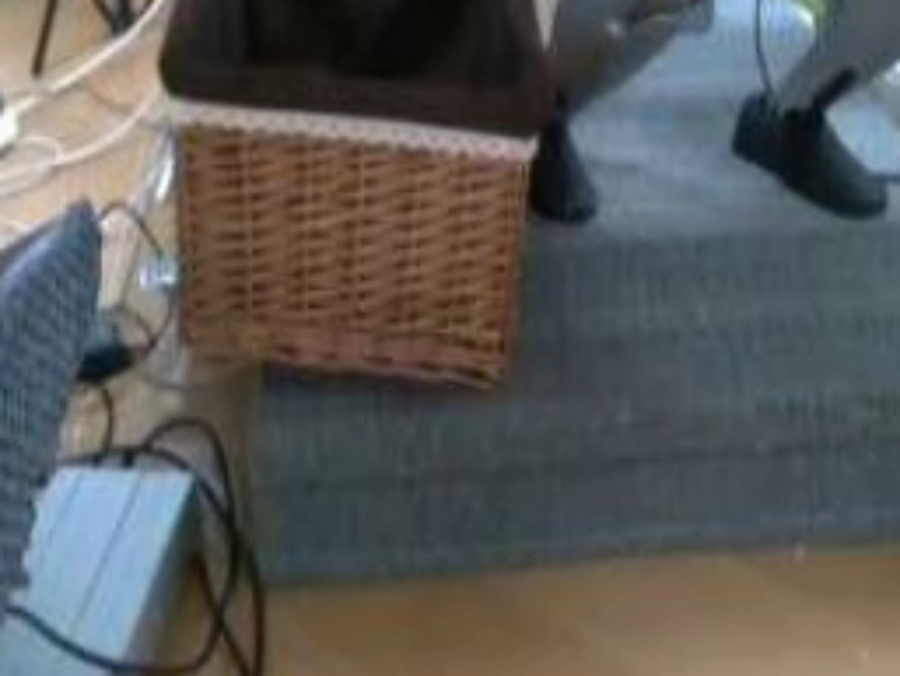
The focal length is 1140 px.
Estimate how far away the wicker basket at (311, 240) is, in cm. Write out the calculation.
Actual size ≈ 28.8 cm
Opposite edges: (181, 227), (519, 262)
Size in pixels = √((519 − 181)² + (262 − 227)²) = 340 px
Distance = focal length × actual size / size in pixels = 1140 × 28.8 / 340 = 96.6 cm
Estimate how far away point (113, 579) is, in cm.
94.4
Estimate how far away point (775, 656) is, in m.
0.946
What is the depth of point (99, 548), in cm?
97.4
